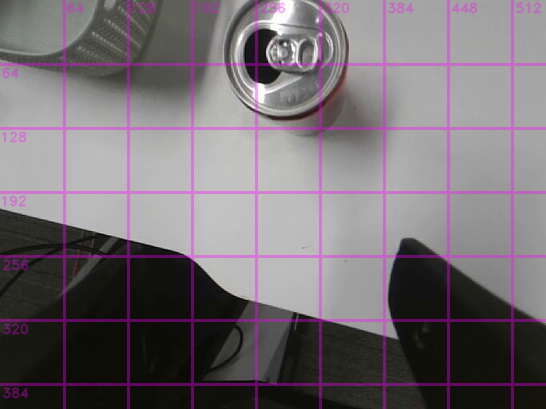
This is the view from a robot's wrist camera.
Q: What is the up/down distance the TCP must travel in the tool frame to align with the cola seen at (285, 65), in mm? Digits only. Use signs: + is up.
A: 47
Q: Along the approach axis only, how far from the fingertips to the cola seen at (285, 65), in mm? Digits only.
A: 91
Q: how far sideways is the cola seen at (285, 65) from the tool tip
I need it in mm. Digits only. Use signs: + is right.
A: 8
